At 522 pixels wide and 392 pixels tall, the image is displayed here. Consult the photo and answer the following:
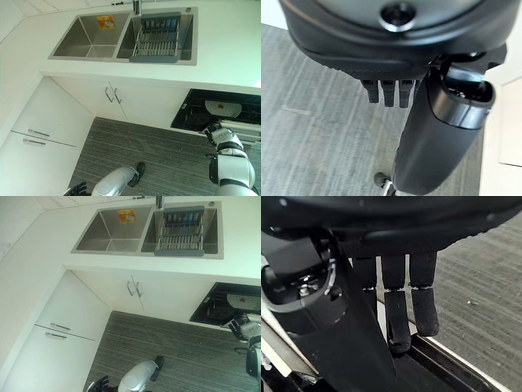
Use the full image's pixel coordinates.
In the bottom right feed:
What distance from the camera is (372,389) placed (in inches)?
3.58

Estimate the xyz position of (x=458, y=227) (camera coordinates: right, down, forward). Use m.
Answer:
(0.018, -0.019, 0.060)

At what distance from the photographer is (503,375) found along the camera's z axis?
603 mm

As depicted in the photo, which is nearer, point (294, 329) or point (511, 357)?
point (294, 329)

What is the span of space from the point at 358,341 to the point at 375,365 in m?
0.019

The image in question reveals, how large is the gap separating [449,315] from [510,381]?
0.246m

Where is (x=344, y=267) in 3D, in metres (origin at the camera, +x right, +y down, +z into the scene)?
(-0.015, -0.008, 0.062)

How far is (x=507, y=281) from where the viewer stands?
24.51 inches

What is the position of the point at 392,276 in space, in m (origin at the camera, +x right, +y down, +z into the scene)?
(0.000, -0.012, 0.142)

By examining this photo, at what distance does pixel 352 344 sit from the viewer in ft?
0.228

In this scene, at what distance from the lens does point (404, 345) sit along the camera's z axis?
147 millimetres

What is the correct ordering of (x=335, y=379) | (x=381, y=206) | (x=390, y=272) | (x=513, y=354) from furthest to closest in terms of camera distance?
(x=513, y=354), (x=390, y=272), (x=335, y=379), (x=381, y=206)

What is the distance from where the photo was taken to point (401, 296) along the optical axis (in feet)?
0.491

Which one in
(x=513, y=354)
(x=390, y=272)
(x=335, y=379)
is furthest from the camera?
(x=513, y=354)

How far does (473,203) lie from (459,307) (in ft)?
2.115

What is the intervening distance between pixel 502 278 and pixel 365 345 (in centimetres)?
64.9

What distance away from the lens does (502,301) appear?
0.622m

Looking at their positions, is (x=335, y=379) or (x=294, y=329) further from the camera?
(x=335, y=379)

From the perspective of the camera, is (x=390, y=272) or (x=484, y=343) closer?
(x=390, y=272)

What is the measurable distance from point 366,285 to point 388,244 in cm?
7.2

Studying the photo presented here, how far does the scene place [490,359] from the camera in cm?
62.0

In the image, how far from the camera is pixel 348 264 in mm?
66

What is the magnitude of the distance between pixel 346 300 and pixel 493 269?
661mm
